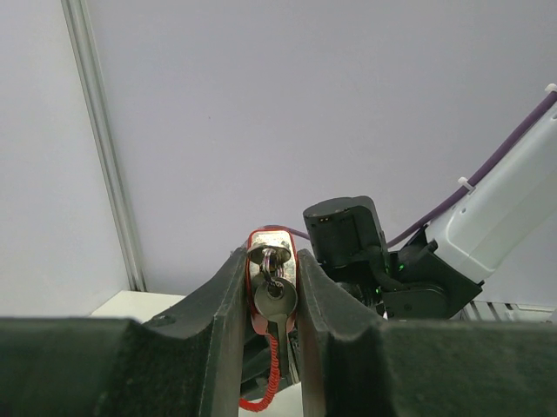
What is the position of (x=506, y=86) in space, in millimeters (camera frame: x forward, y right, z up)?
(513, 348, 194)

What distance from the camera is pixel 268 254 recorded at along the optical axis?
0.12 meters

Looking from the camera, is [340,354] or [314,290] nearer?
[340,354]

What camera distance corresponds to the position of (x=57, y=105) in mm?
625

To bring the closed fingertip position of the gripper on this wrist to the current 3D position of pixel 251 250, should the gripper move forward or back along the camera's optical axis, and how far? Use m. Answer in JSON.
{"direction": "back", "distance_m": 0.026}

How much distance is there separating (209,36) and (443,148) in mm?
456

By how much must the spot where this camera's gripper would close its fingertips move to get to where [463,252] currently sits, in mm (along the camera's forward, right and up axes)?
(134, 158, -15)

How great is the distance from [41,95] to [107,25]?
0.606 feet

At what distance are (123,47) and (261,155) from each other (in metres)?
0.34

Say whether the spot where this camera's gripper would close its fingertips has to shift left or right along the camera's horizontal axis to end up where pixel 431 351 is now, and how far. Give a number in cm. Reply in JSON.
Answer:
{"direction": "right", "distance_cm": 1.8}

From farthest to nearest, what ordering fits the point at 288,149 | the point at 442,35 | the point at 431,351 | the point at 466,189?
the point at 288,149 → the point at 442,35 → the point at 466,189 → the point at 431,351

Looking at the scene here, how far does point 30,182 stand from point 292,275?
644 mm

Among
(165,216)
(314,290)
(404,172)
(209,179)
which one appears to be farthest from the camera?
(165,216)

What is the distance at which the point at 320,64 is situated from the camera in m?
0.57

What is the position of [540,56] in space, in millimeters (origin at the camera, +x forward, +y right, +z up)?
(490, 381, 229)

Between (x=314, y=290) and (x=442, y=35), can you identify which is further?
(x=442, y=35)

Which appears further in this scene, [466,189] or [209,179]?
[209,179]

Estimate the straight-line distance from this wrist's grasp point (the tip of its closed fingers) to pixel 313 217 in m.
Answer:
0.17

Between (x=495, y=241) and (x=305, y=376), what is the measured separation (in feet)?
0.80

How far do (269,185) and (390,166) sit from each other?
231 mm

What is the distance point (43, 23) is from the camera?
600mm

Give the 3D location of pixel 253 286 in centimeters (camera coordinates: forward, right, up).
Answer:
(11.9, -0.9, -2.6)

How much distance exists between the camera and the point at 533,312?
1.956 ft

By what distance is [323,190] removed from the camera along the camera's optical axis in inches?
25.48

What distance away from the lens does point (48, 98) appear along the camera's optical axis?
2.001 ft

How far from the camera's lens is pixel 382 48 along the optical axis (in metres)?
0.54

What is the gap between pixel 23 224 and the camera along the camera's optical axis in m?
0.57
